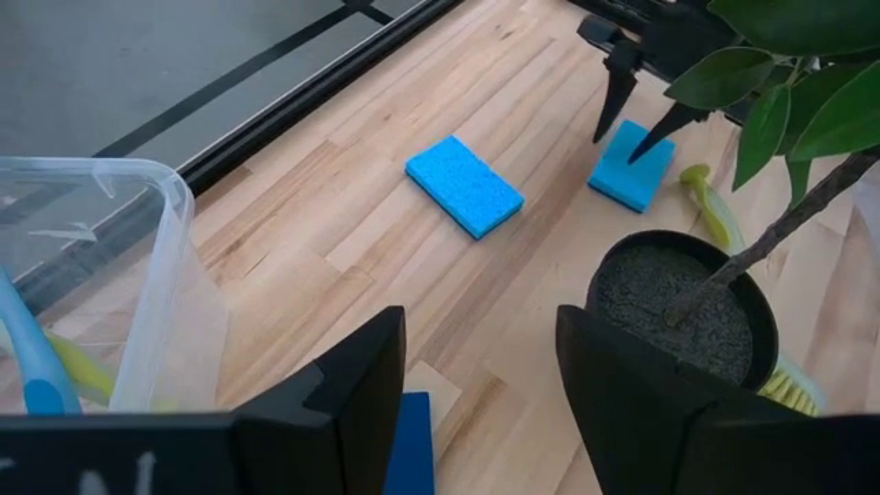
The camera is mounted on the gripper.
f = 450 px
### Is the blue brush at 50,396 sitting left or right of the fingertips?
left

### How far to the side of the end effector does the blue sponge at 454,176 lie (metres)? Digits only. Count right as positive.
-0.001

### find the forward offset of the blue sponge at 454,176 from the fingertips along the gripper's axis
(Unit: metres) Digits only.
0.328

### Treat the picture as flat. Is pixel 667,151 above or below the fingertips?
above

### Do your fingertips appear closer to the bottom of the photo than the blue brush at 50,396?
no

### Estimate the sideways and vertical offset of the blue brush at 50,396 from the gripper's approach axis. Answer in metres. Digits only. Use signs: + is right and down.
-0.224, 0.100

